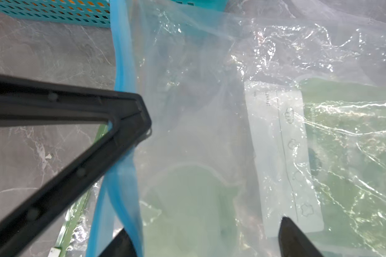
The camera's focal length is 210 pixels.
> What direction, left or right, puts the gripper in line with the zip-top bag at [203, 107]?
left
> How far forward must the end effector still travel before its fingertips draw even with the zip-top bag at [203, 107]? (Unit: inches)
around 6.1 in
